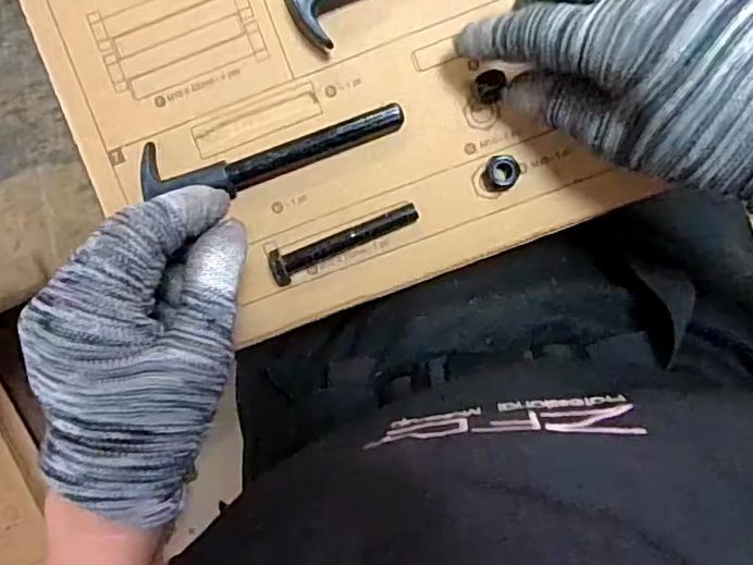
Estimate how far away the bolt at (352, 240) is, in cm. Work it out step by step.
Endpoints: (270, 271), (417, 219)
True size ≈ 7.6 cm
Size in pixels = √((417 - 270)² + (271 - 219)²) = 156 px
Focal length ≈ 640 px
Distance = focal length × true size / size in pixels = 640 × 7.6 / 156 = 31.2 cm
